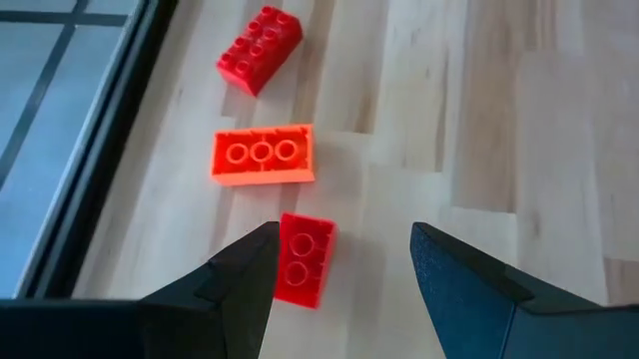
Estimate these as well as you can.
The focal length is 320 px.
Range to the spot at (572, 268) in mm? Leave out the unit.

178

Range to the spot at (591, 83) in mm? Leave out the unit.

209

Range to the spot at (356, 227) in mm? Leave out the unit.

201

